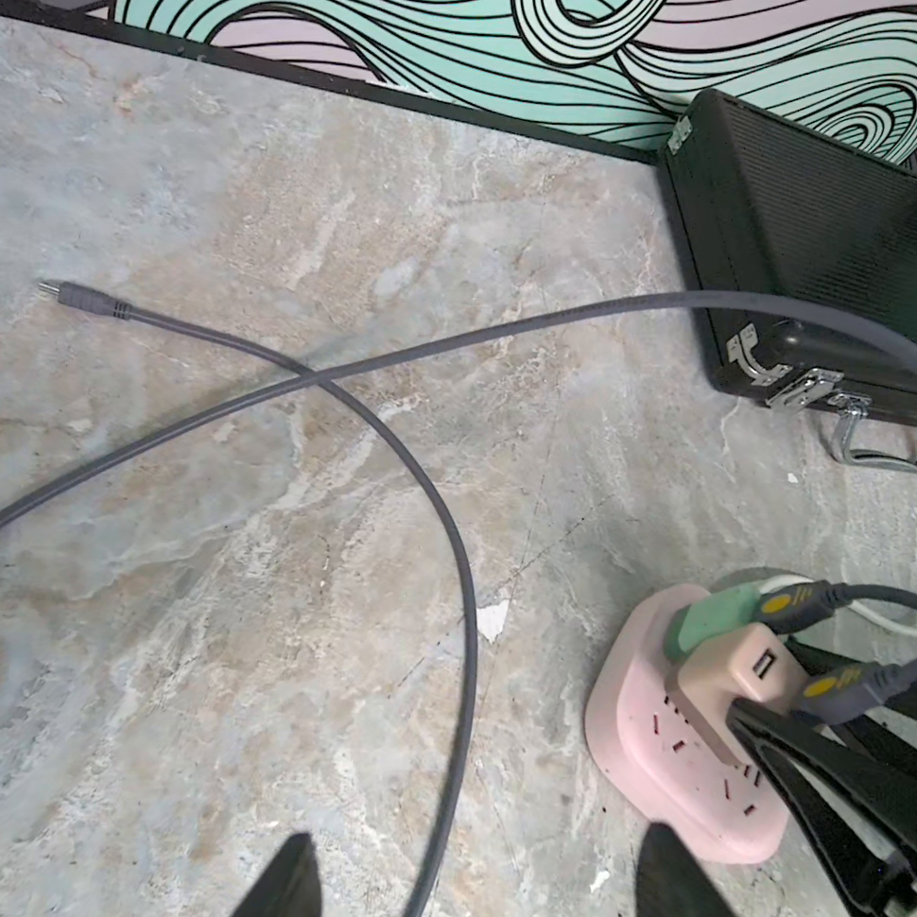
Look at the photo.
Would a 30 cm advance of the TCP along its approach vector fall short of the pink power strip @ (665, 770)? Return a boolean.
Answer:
False
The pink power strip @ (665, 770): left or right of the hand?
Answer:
I'd say right.
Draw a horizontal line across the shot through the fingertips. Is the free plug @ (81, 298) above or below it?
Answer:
The free plug @ (81, 298) appears above the fingertips in the shot.
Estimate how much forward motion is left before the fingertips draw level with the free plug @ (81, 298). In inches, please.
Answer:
8.5 in along the approach axis.
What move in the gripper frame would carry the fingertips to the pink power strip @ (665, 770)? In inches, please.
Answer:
Shift 3.1 in right, 5.3 in down and 5.0 in forward.
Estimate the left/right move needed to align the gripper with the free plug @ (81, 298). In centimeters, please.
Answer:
Maybe 17.1 cm left.
